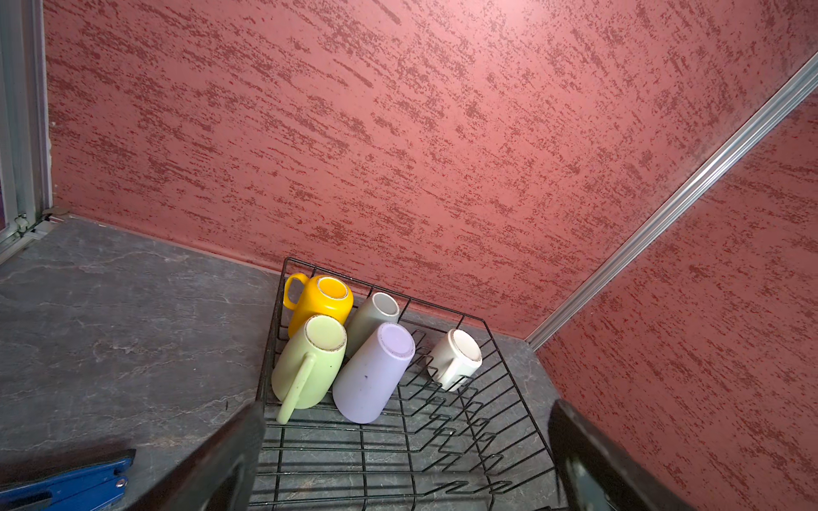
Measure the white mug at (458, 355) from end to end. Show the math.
Actual size ≈ 11.2 cm
Edges: (435, 381), (473, 339)
Apparent size = √((473 - 435)² + (381 - 339)²) = 57 px
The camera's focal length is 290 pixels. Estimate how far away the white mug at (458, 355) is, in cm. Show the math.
Distance = focal length · actual size / apparent size = 290 · 11.2 / 57 = 57.0 cm
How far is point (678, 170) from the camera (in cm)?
70.1
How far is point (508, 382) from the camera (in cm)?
73.3
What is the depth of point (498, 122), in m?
0.52
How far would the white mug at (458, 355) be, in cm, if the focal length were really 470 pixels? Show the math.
Distance = focal length · actual size / apparent size = 470 · 11.2 / 57 = 92.4 cm
